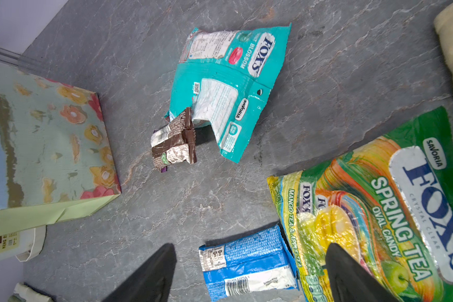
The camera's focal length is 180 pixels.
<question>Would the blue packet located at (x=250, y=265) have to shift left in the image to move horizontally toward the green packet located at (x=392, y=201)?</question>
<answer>no</answer>
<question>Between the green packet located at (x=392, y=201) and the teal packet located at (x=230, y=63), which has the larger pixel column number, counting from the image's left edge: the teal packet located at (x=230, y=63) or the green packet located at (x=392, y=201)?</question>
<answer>the green packet</answer>
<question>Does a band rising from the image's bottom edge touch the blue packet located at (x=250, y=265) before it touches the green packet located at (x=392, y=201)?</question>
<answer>yes</answer>
